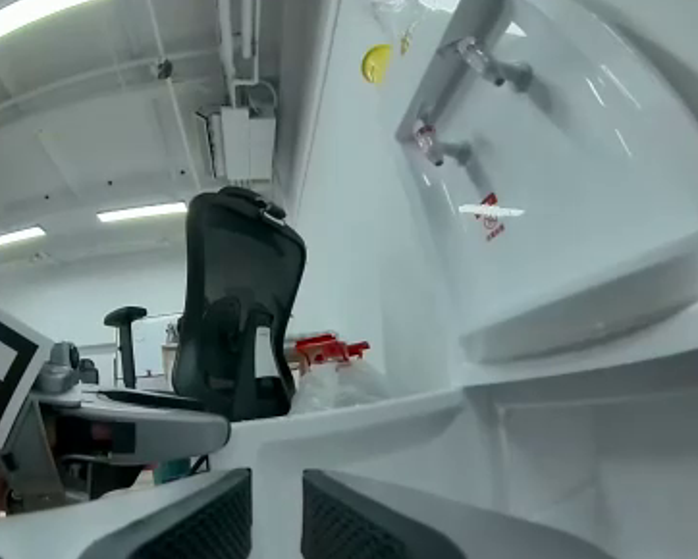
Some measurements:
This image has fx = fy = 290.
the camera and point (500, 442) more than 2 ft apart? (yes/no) no
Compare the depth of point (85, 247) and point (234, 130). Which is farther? point (85, 247)
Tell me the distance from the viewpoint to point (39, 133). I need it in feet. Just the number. 6.5
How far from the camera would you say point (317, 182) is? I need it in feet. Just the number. 6.9
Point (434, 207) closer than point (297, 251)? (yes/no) yes
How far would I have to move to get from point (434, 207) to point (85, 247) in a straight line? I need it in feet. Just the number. 17.9
